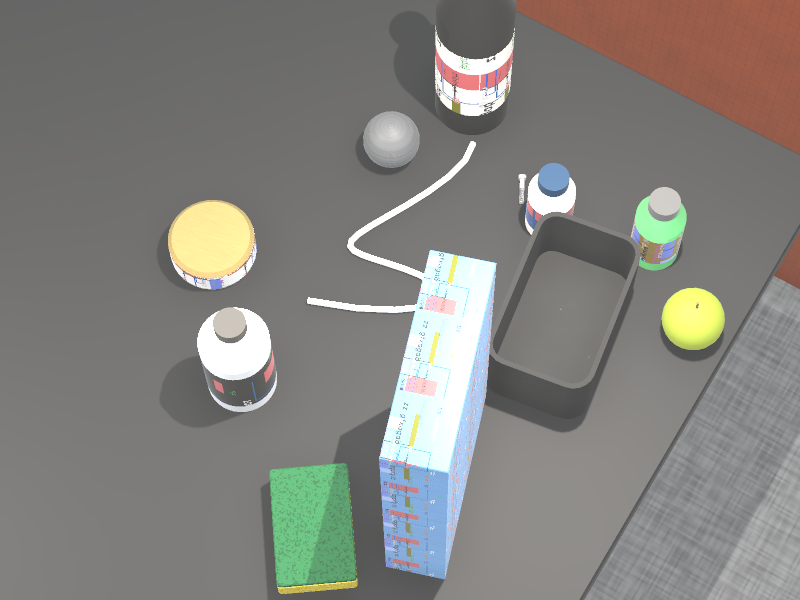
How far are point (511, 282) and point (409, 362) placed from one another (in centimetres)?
29.8

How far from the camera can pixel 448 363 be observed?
1581 mm

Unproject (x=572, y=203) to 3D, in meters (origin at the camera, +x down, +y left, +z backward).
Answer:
(-0.093, -0.167, -1.906)

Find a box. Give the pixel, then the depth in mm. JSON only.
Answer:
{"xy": [436, 413], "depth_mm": 1564}

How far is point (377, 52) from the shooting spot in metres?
2.05

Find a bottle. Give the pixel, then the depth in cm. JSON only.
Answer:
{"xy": [237, 359], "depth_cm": 179.5}

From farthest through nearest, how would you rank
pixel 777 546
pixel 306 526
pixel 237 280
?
1. pixel 777 546
2. pixel 237 280
3. pixel 306 526

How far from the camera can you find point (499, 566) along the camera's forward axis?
1.83 metres

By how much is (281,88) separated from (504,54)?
0.27 m

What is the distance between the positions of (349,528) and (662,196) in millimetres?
429

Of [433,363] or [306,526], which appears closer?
[433,363]

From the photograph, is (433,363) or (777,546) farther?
(777,546)

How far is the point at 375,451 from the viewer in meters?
1.87

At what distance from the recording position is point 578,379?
1.90 m

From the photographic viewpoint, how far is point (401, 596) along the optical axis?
1.82 m

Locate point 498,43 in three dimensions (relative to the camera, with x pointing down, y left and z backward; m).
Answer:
(-0.242, -0.093, -1.859)

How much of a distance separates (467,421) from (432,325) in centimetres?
11.2

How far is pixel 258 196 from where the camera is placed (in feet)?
6.51

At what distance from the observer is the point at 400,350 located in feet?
6.28
